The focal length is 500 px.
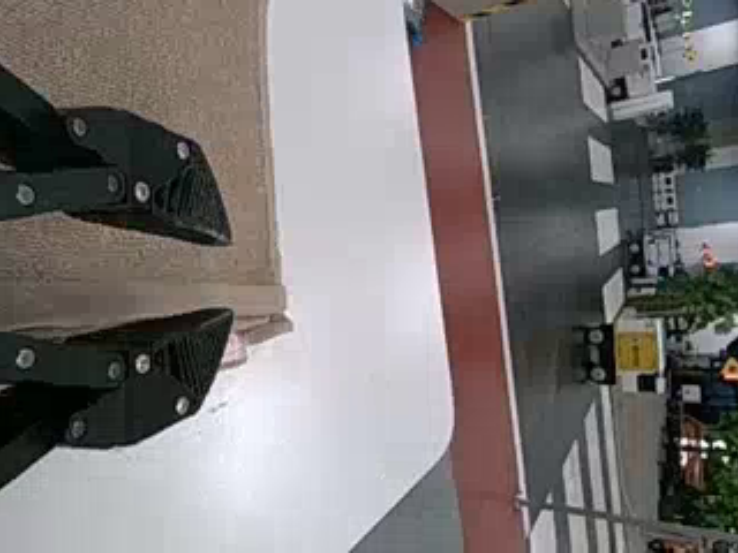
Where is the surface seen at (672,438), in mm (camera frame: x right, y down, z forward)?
(6699, 3594, 10576)

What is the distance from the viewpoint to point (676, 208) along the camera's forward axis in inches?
481.72

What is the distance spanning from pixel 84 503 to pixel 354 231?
0.793ft

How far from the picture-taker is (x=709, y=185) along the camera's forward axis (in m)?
11.835

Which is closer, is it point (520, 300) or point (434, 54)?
point (434, 54)

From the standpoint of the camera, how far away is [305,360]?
1.099 feet

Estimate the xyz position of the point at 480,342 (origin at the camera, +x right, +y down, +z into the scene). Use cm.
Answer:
(62.3, 36.4, 274.7)

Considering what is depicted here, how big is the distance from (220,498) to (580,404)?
191.36 inches

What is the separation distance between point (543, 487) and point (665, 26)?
37.834 ft

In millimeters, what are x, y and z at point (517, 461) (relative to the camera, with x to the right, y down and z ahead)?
(939, 1169, 3094)

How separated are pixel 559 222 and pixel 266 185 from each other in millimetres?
4493

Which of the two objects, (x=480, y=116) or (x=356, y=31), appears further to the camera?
(x=480, y=116)

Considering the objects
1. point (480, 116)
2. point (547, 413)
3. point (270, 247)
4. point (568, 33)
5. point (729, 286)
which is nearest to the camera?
point (270, 247)

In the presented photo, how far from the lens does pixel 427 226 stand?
48.3 cm

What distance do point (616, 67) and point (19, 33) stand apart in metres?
8.518

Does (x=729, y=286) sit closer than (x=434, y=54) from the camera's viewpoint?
No

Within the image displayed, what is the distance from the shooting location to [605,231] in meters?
6.408

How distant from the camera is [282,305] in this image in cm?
27.6

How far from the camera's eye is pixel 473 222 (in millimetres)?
2777

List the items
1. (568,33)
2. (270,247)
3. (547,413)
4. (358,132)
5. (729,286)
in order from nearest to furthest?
1. (270,247)
2. (358,132)
3. (547,413)
4. (568,33)
5. (729,286)

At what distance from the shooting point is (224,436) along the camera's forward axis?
279 mm

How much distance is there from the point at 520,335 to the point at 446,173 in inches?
53.67

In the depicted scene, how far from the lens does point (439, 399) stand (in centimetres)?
48.3
